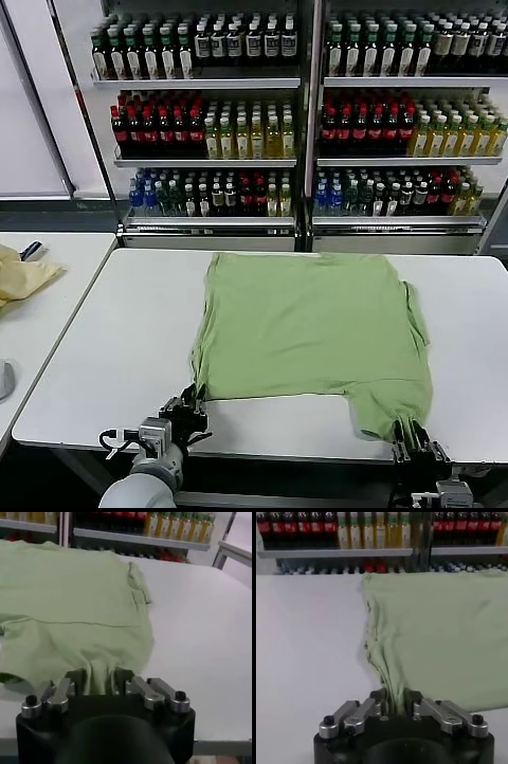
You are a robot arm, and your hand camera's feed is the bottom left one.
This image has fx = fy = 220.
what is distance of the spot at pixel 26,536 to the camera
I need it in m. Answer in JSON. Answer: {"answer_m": 1.292}
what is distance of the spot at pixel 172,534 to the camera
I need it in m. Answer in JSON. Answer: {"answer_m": 1.416}
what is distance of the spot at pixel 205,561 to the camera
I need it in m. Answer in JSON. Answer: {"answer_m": 1.622}
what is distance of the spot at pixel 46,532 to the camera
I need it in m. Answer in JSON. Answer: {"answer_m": 1.334}
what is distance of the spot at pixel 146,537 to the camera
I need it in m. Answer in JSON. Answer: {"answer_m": 1.356}
